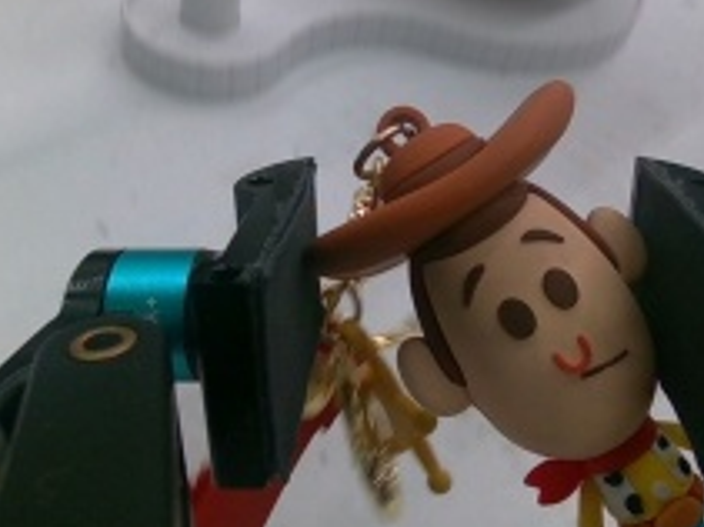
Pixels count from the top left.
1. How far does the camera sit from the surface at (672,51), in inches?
12.5in
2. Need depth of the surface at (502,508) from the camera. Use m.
0.178m
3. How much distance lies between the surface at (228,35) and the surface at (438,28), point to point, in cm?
8.1cm
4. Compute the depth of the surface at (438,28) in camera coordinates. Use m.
0.273m
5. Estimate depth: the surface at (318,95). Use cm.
25.5cm
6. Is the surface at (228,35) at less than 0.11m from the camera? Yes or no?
No
